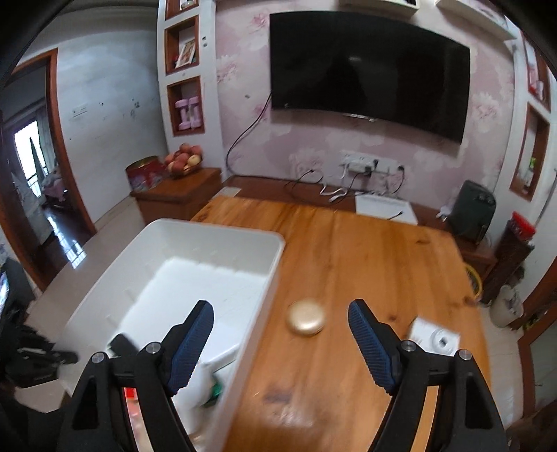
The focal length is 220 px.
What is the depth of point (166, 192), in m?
1.055
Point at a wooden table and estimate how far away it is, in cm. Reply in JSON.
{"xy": [366, 250], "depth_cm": 40.6}
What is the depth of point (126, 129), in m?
1.684
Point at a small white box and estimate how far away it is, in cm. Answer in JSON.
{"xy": [435, 337], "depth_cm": 22.7}
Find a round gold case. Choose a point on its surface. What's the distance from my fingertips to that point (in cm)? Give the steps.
Where the fingertips would meet: at (283, 305), depth ≈ 12.9 cm
Round gold case: at (305, 316), depth ≈ 28.2 cm
Forward = object depth - fingertip depth = 28.2 - 12.9 = 15.3 cm
Right of the fingertips ≈ 3.1 cm
Down from the fingertips ≈ 6.0 cm
Total distance = sqrt(forward^2 + right^2 + down^2) = sqrt(15.3^2 + 3.1^2 + 6.0^2) = 16.7 cm
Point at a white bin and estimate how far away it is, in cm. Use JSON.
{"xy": [195, 264], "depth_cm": 37.6}
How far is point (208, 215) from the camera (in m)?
0.511
